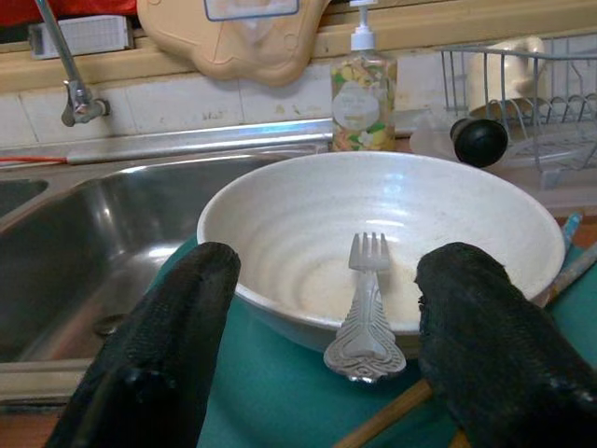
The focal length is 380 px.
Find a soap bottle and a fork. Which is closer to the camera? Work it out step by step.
Soap bottle: pixel (364, 78), depth ~ 43.5 cm
Fork: pixel (364, 354), depth ~ 11.6 cm
Depths: 11.6 < 43.5
Closer: fork
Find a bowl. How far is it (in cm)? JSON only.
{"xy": [291, 217], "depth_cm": 24.2}
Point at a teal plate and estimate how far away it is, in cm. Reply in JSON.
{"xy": [274, 397], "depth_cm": 16.2}
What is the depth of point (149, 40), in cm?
60.3
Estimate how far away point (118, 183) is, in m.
0.547
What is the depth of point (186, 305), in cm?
7.1
